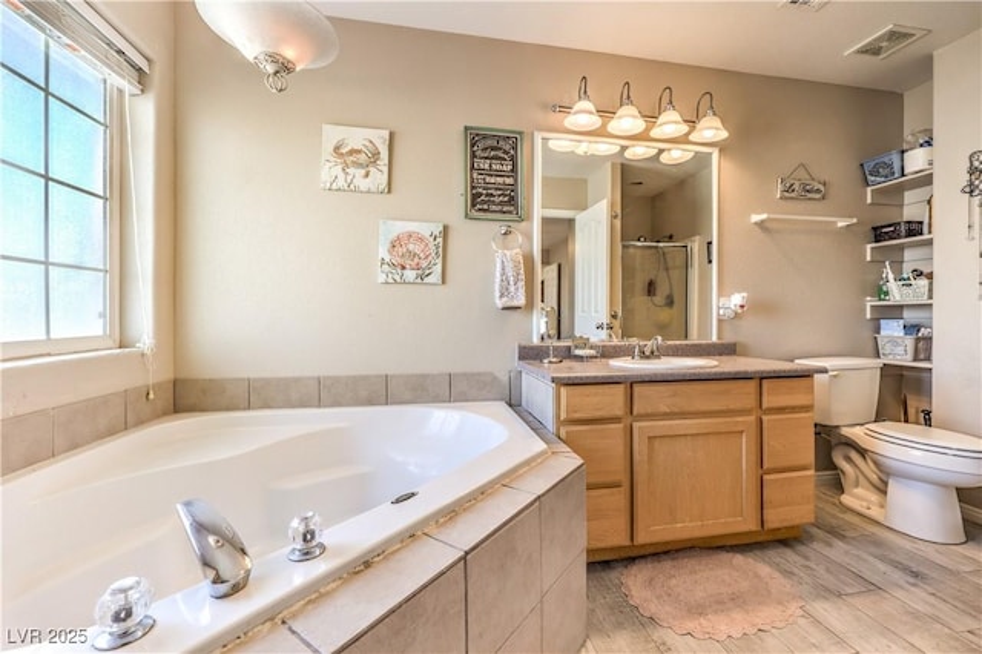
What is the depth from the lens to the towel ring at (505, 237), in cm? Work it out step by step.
Edges: (492, 240), (523, 239)
True size across the line of sight ≈ 15.7 cm
Size in pixels = √((523 − 492)² + (240 − 239)²) = 31 px
Focal length ≈ 410 px
Distance from the camera = focal length × true size / size in pixels = 410 × 15.7 / 31 = 207.6 cm
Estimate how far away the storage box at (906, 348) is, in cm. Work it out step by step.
Edges: (876, 347), (931, 349)
True size across the line of sight ≈ 30.8 cm
Size in pixels = √((931 − 876)² + (349 − 347)²) = 55 px
Distance from the camera = focal length × true size / size in pixels = 410 × 30.8 / 55 = 229.6 cm
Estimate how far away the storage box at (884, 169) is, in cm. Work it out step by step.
Edges: (863, 174), (903, 161)
True size across the line of sight ≈ 24.4 cm
Size in pixels = √((903 − 863)² + (174 − 161)²) = 42 px
Distance from the camera = focal length × true size / size in pixels = 410 × 24.4 / 42 = 238.2 cm
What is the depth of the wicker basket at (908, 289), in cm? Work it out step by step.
Edges: (887, 293), (930, 289)
True size across the line of sight ≈ 24.0 cm
Size in pixels = √((930 − 887)² + (293 − 289)²) = 43 px
Distance from the camera = focal length × true size / size in pixels = 410 × 24.0 / 43 = 228.8 cm
